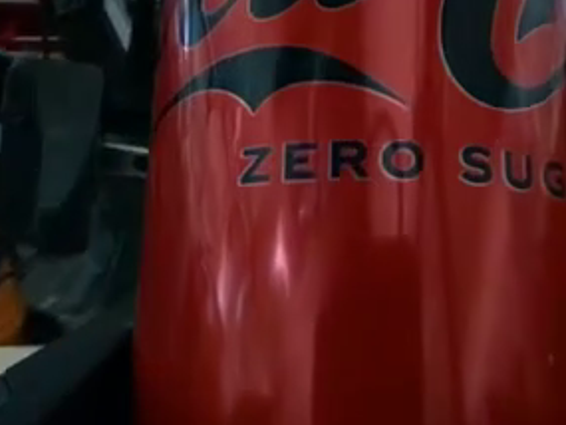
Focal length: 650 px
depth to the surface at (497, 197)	7.2 cm
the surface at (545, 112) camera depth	7.6 cm
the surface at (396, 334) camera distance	6.7 cm
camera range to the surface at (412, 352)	6.7 cm
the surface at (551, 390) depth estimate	6.9 cm
